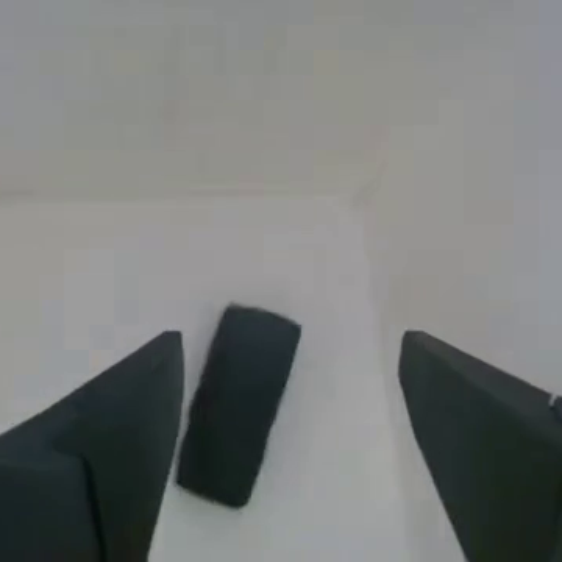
Is the closest approach of the TCP's axis to the small dark block seen at [239, 401] within 42 mm?
1: Yes 2: No
2
How far does the hand need to go straight ahead to be even with the small dark block seen at [239, 401]?
1: 131 mm 2: 204 mm
1
